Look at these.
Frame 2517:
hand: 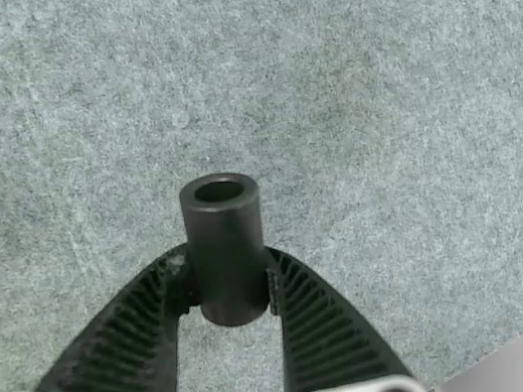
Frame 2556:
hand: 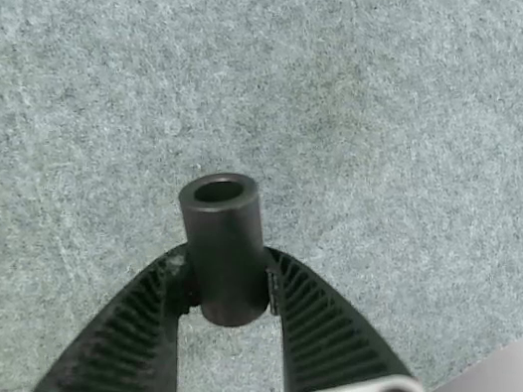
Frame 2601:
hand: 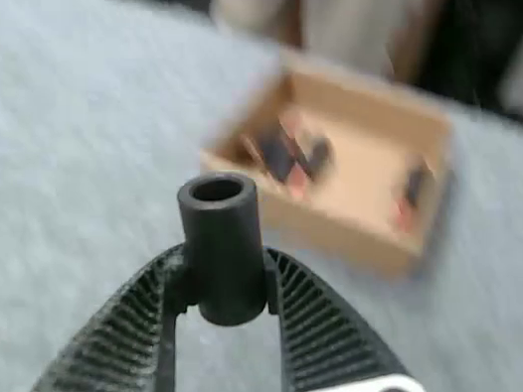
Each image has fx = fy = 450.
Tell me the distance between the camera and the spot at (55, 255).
28.8 cm, roughly.

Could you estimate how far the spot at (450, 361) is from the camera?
Roughly 26.1 cm from the viewpoint.

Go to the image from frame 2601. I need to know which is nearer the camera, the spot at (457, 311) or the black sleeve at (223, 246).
That would be the black sleeve at (223, 246).

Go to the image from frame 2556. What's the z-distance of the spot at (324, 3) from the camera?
29.2 cm or so.

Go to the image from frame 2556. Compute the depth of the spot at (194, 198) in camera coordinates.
About 12.1 cm from the camera.

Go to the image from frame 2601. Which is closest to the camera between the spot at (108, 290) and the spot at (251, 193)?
The spot at (251, 193) is closer.

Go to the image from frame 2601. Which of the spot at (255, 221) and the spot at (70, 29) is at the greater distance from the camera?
The more distant is the spot at (70, 29).

